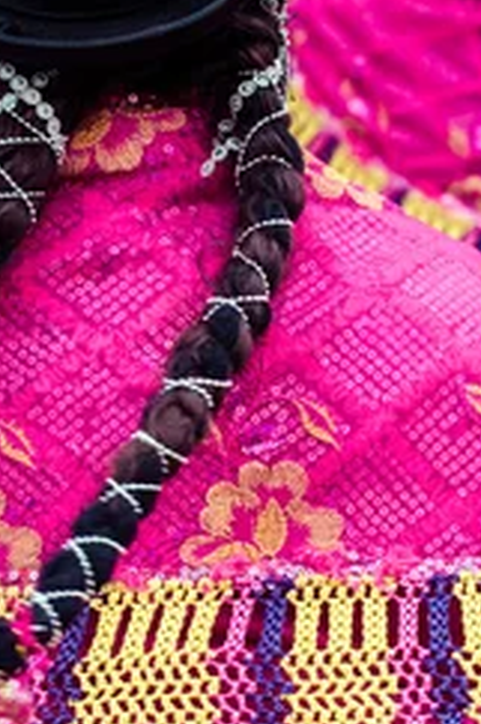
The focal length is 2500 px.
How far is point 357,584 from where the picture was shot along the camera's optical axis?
74.3 inches

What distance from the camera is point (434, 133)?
3621 millimetres

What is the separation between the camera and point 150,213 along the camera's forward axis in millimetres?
1998

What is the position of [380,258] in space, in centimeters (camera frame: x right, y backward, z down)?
(11, -201, -8)

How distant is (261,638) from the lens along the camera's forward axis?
186cm

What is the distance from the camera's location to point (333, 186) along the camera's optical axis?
6.81ft

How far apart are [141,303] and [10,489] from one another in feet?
0.59

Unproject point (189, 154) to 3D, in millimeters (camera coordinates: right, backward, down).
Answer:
(-41, -2016, -166)

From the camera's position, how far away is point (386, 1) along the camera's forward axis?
3777 millimetres

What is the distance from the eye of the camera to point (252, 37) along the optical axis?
6.60 ft

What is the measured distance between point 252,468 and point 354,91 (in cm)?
185

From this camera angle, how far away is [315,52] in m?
3.76

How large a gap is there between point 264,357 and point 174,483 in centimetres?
12

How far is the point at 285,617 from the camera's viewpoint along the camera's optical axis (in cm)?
187

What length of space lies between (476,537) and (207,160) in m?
0.37

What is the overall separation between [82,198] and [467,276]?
317 mm

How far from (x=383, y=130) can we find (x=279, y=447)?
1.78m

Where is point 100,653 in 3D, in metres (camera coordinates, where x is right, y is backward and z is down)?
(-0.10, -1.85, 0.22)
